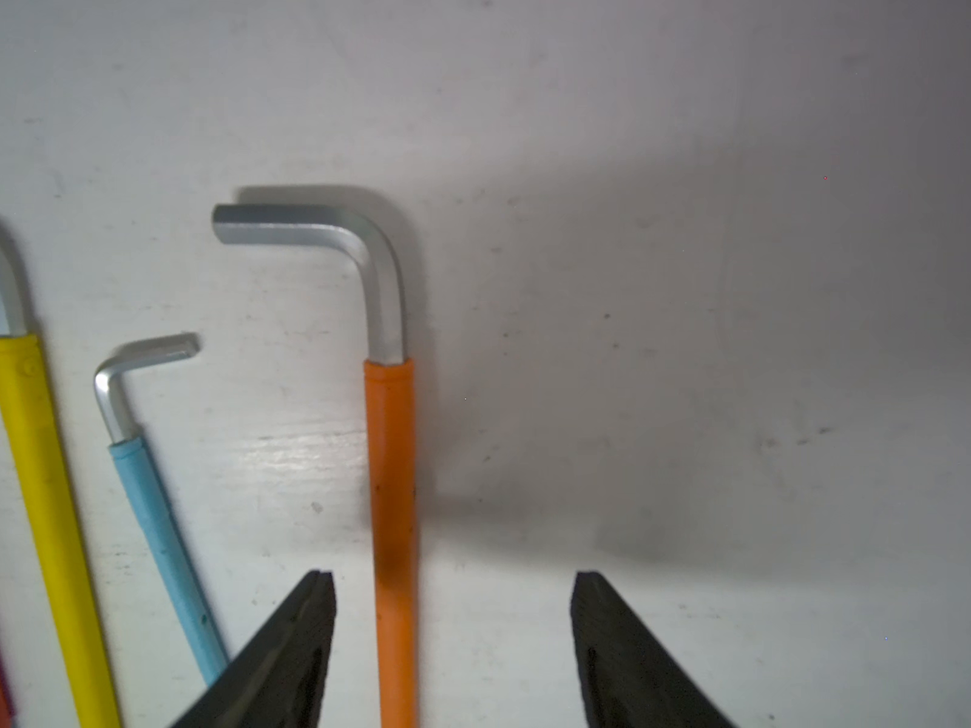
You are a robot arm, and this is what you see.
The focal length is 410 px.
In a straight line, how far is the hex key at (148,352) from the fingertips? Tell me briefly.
94 mm in a straight line.
